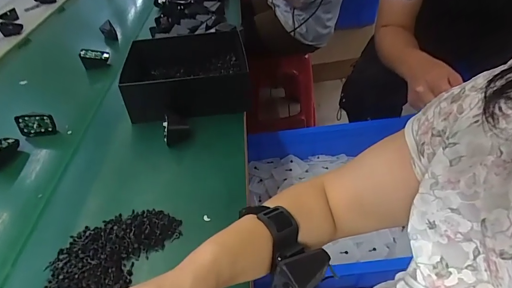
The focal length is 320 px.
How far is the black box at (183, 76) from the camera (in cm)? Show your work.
Opposite edges: (118, 85), (248, 71)
Real size ≈ 27.3 cm
Apparent size = √((248 - 118)² + (85 - 71)²) = 131 px
Distance from the camera = focal length × real size / apparent size = 320 × 27.3 / 131 = 66.7 cm
